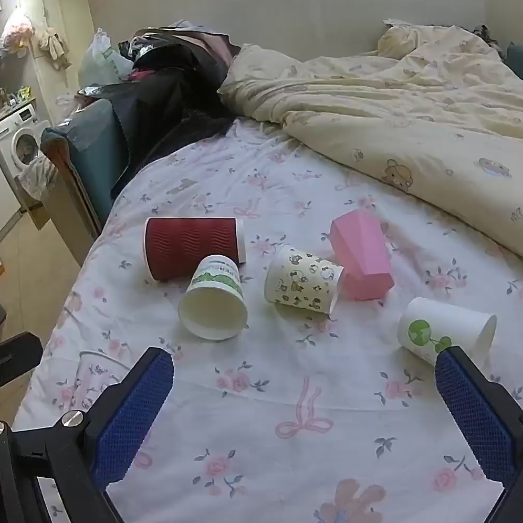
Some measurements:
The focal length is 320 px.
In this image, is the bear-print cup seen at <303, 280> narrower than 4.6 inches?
Yes
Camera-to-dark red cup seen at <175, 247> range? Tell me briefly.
Depth: 14.8 inches.
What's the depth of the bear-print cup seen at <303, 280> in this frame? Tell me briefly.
Estimated at 12.8 inches.
